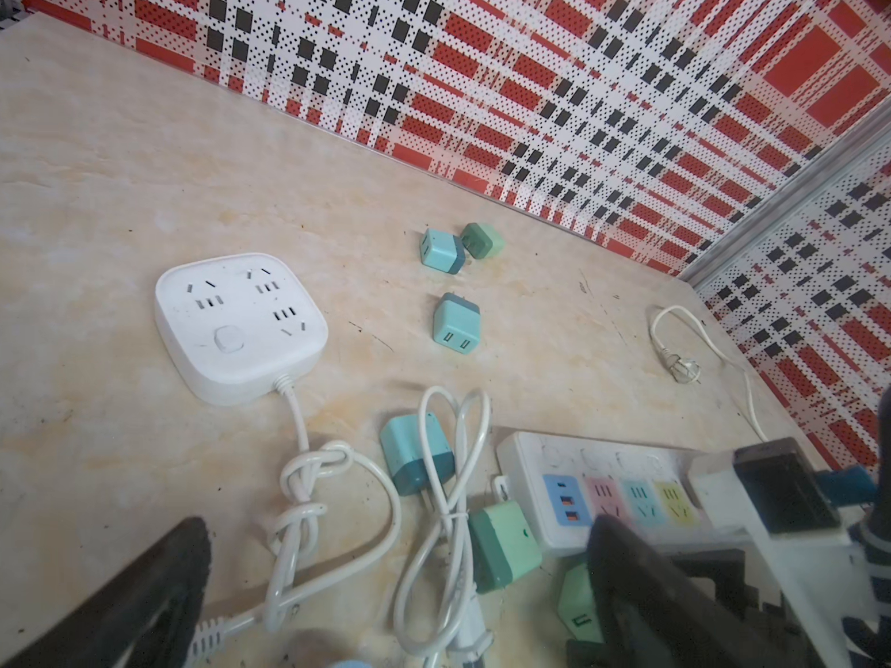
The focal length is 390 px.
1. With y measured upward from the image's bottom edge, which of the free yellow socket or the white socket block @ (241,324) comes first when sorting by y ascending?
the free yellow socket
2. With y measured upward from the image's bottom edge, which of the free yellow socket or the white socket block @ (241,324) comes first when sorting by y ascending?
the free yellow socket
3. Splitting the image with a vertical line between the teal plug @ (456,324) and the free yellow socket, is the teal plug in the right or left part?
left
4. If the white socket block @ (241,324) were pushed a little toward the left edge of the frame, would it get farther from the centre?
yes
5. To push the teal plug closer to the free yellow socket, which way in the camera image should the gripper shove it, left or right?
right
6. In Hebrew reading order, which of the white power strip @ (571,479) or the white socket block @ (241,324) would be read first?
the white power strip
